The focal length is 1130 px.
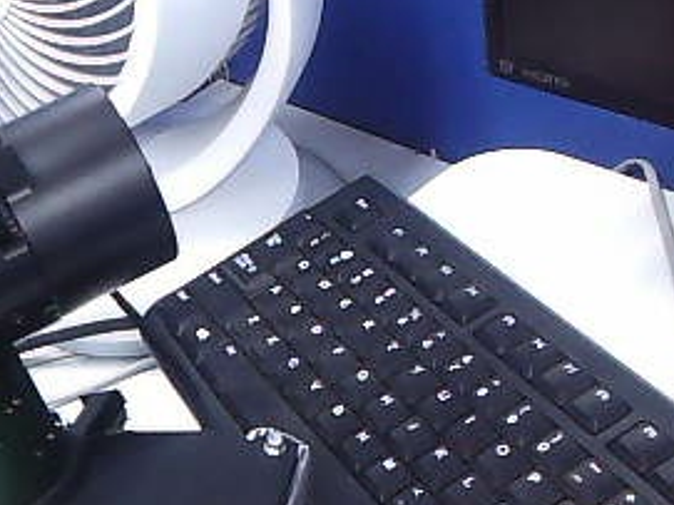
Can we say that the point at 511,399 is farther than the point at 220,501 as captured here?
Yes

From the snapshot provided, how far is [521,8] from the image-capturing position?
44.8 centimetres

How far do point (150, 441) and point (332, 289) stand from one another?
8.18 inches

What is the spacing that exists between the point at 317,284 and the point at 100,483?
0.762ft

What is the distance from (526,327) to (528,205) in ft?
0.413

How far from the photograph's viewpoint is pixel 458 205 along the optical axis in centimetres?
62.4

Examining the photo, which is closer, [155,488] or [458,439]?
[155,488]

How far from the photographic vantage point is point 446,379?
19.53 inches

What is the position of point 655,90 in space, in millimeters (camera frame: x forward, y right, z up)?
(429, 110, 55)

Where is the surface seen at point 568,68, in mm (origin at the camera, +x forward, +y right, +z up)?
(449, 84, 67)

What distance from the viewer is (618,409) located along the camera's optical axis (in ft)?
1.515

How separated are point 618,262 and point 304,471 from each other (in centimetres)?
27.6

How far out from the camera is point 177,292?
579mm

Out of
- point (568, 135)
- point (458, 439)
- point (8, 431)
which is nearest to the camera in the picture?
point (8, 431)

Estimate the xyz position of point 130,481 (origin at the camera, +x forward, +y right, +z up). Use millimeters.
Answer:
(340, -63, -70)

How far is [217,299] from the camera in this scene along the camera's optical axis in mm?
568

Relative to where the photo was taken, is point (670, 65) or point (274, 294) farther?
point (274, 294)

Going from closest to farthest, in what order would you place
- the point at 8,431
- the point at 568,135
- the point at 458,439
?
1. the point at 8,431
2. the point at 458,439
3. the point at 568,135

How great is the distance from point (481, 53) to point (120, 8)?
7.94 inches

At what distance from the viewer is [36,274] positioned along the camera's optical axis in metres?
0.311

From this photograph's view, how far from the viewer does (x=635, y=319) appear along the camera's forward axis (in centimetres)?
54.3

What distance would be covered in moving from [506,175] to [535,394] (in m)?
0.188

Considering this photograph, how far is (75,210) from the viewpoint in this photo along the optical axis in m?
0.312
